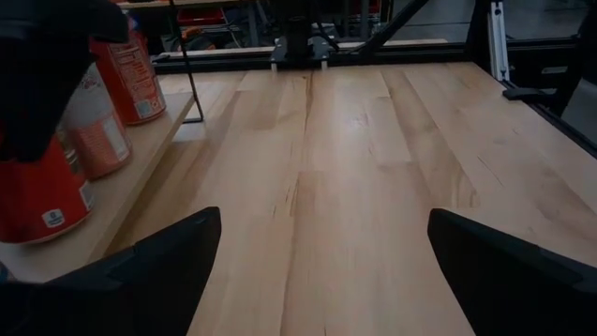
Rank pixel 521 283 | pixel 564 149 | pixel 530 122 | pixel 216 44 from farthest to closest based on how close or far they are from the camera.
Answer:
pixel 216 44, pixel 530 122, pixel 564 149, pixel 521 283

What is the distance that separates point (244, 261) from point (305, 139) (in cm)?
20.5

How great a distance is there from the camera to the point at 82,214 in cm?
23.5

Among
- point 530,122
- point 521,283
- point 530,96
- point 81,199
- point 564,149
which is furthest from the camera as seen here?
point 530,96

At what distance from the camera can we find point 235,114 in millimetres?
493

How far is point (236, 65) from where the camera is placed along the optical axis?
2.206ft

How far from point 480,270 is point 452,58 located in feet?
2.194

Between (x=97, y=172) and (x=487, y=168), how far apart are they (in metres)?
0.407

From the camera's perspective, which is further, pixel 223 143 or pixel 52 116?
pixel 223 143

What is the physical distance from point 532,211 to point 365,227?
0.161 metres

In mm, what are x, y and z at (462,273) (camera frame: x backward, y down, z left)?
(-88, 31, -48)

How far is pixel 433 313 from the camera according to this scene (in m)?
0.211

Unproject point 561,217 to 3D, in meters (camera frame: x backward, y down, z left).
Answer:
(-0.276, 0.046, -0.244)

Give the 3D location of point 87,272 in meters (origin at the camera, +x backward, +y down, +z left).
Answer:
(-0.061, 0.021, 0.043)

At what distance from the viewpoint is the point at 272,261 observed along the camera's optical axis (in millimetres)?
256

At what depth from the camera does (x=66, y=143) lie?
0.748ft

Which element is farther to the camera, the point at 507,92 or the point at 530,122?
the point at 507,92

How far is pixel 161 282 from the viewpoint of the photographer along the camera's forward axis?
7.0 cm

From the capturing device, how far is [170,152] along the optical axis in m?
0.409

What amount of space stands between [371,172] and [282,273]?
6.39 inches

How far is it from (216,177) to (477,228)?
0.308 meters

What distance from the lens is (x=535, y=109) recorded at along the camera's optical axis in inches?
17.68

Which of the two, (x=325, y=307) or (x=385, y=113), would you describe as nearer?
(x=325, y=307)
